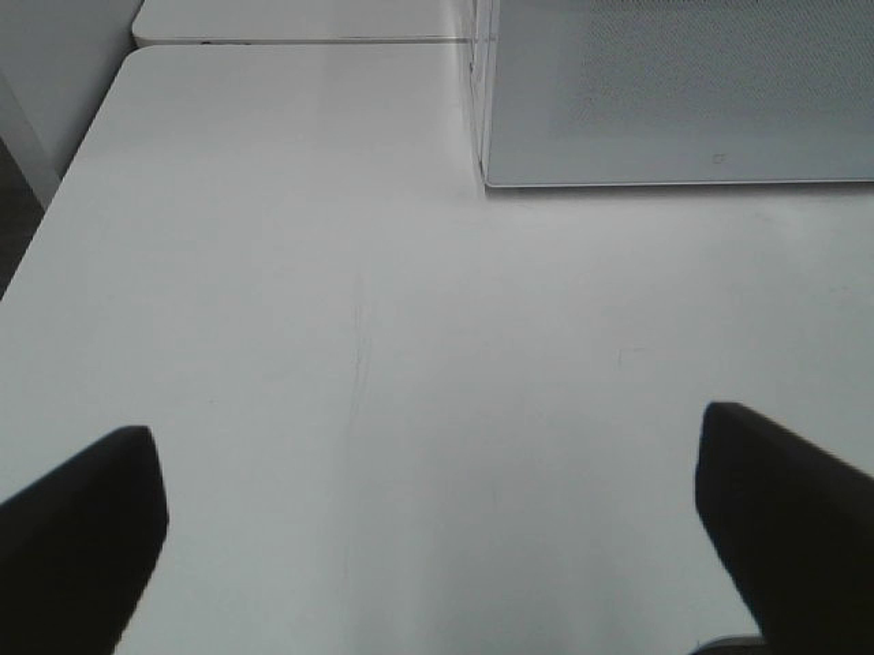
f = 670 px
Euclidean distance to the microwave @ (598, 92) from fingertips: 425 mm.
